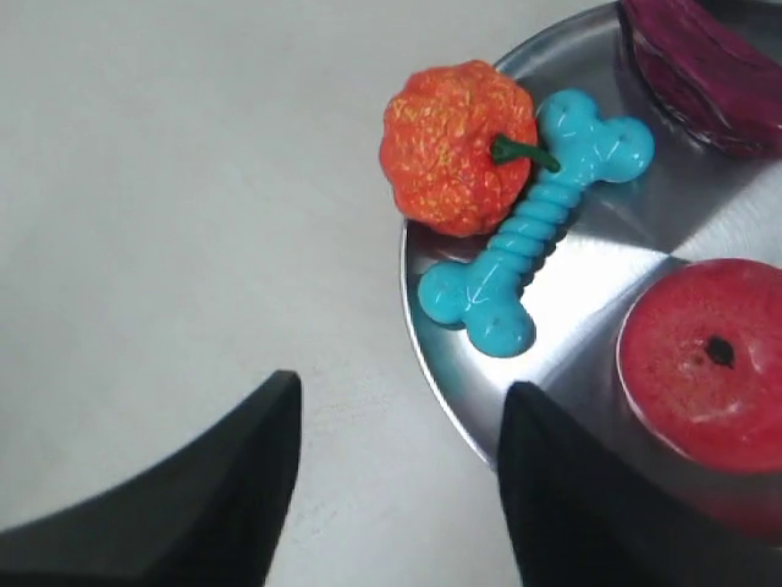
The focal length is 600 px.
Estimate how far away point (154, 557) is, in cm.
5.7
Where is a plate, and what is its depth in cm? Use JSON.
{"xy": [611, 262], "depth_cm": 28.6}
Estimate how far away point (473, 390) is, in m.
0.28
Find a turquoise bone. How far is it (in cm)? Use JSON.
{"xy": [532, 226], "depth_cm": 27.1}
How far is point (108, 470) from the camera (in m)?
0.35
